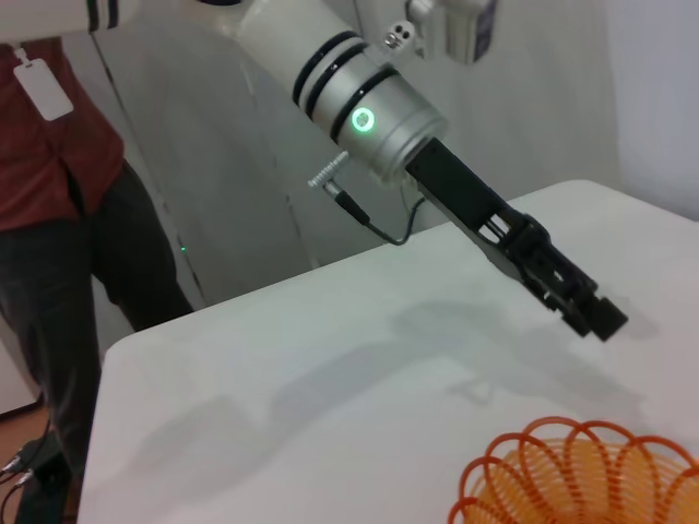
Estimate the distance from the camera to the spot at (213,231). Measure in millimetres. Leave out the unit.
1780
Relative to the camera, is the spot at (221,489) nearer than the spot at (541,312)? Write 1 for yes and 0 for no.
1
So how far is the spot at (670,243) from the spot at (541,312) in millimetres? Leave out the unit.
151
How far away does the spot at (347,425) sit from the point where this was shot in millimetres? Leave out the unit.
474
Now determine: the spot at (652,45) or the spot at (188,394), which is farther from the camera?
spot at (652,45)
Please tell me the depth of the spot at (670,243) as seen from the camera. Measure in millimetres. Leave out the unit.
598
The spot at (652,45) and the spot at (221,489): distance in millimetres? Leave out the unit.
555
